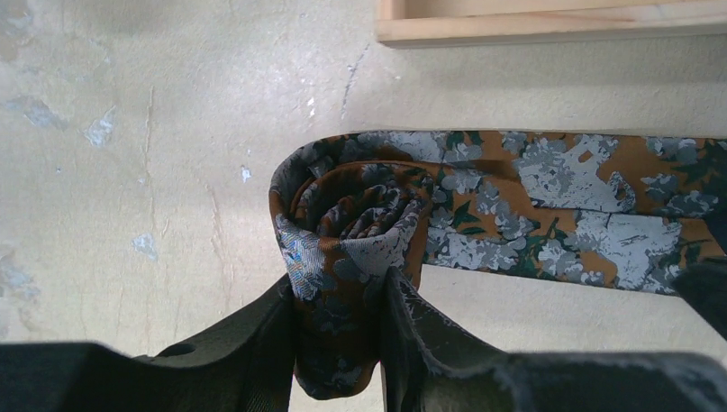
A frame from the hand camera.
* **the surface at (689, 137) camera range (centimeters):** 16.0
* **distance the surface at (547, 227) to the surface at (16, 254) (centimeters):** 32.6
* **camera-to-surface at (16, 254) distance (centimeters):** 25.6
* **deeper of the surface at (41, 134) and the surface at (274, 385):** surface at (41, 134)
